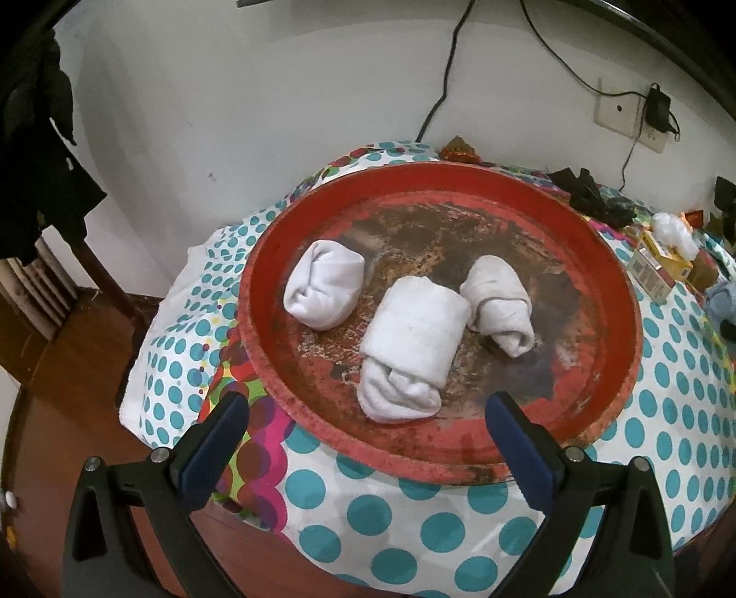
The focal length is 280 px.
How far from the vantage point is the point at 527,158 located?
0.36m

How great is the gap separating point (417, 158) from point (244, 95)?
13.19 inches

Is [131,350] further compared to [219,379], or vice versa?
[131,350]

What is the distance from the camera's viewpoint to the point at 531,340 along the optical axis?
0.514 feet

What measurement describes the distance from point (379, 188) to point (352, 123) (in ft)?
0.60

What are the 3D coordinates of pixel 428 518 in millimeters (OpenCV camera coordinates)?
(34, 111, 121)

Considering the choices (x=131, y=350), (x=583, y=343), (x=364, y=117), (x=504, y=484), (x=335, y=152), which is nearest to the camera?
(x=504, y=484)

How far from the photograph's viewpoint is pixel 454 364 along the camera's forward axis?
0.587ft

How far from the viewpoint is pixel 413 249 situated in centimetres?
25.4

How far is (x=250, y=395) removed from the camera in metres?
0.18

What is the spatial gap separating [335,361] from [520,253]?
7.78 inches

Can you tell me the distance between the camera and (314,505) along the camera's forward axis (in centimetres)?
13.1

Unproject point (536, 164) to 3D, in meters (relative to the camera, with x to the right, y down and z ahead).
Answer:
(0.279, -0.243, 0.358)

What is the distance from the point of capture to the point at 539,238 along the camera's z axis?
252 mm

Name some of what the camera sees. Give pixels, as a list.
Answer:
- red tray (621, 295)

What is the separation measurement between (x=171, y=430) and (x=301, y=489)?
0.28 meters

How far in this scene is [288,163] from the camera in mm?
467

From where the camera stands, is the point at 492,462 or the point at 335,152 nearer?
the point at 492,462
